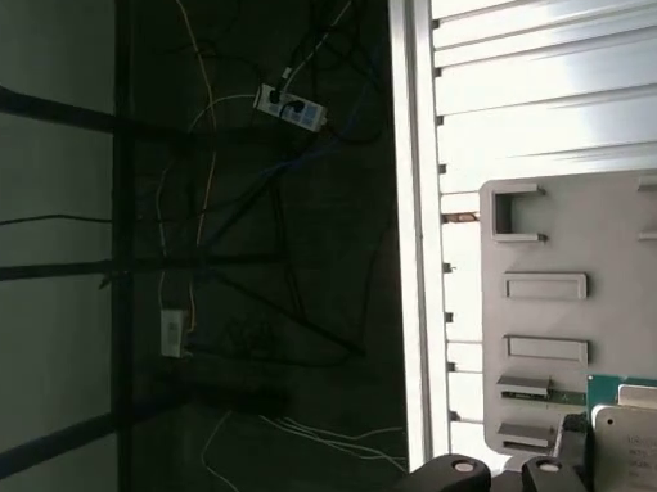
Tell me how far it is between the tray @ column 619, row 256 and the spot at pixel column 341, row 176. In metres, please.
0.971 m
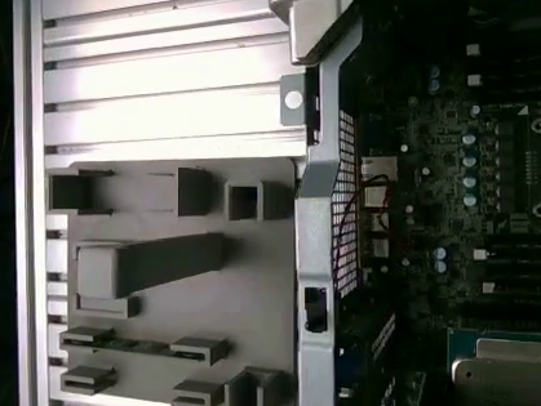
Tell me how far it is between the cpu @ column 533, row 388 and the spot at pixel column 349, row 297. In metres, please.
0.095 m
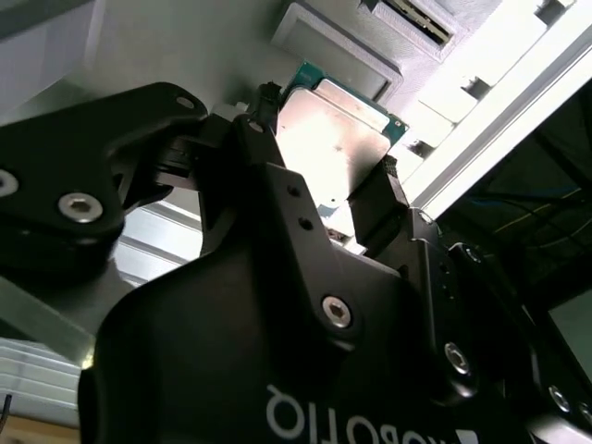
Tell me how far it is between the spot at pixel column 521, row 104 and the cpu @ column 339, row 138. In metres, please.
0.108 m
